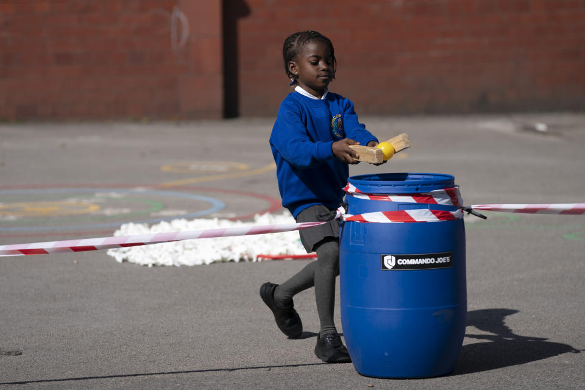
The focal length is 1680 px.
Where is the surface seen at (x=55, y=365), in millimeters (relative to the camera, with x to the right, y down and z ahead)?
(-1305, 936, 9250)

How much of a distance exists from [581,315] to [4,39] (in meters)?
32.9

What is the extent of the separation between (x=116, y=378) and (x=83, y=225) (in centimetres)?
902

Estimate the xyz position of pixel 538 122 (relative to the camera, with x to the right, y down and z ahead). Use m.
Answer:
(5.75, -1.68, 39.25)

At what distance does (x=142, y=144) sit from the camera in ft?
114

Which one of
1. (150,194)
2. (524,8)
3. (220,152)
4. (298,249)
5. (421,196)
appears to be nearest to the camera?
(421,196)

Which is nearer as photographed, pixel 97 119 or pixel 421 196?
pixel 421 196

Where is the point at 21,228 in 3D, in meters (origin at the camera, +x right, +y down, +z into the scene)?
(-2.80, 0.35, 17.33)

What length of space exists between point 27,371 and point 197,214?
9.58 m

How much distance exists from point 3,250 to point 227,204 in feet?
35.9

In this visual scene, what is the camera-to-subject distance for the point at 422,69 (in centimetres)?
4222

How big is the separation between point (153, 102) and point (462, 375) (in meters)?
34.5

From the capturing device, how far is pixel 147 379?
8.73m

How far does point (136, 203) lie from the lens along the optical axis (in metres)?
20.4

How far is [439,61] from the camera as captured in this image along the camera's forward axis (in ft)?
138

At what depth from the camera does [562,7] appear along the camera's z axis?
136 ft

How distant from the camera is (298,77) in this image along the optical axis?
31.9 feet

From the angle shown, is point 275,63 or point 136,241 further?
point 275,63

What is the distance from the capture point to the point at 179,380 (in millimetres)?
8672

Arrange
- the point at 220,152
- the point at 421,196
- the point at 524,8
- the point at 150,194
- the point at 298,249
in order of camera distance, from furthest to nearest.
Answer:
1. the point at 524,8
2. the point at 220,152
3. the point at 150,194
4. the point at 298,249
5. the point at 421,196

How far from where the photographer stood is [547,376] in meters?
8.58

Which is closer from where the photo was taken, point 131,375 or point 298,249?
point 131,375

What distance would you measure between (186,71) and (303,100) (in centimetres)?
3296
